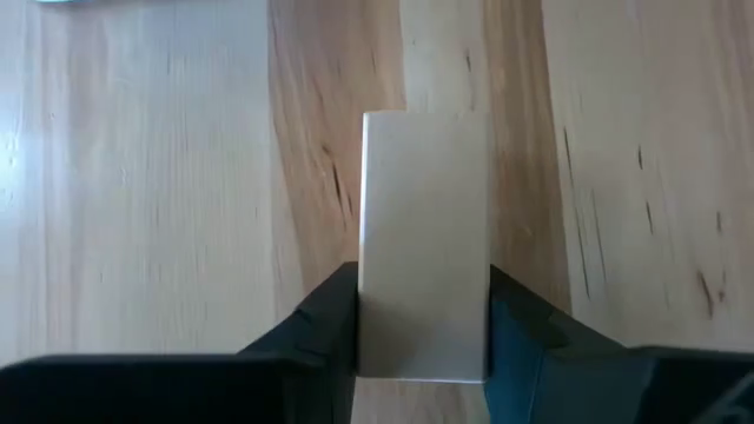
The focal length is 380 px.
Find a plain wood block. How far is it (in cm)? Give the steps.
Position in the image: (425, 153)
Opposite edges: (422, 379), (425, 114)
Size in the image = √((425 - 422)² + (379 - 114)²) = 265 px
Real size ≈ 6.0 cm
Depth = focal length · real size / size in the image = 380 · 6.0 / 265 = 8.6 cm
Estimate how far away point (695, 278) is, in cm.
10.9
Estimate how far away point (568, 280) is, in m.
0.112
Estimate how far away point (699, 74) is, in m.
0.112
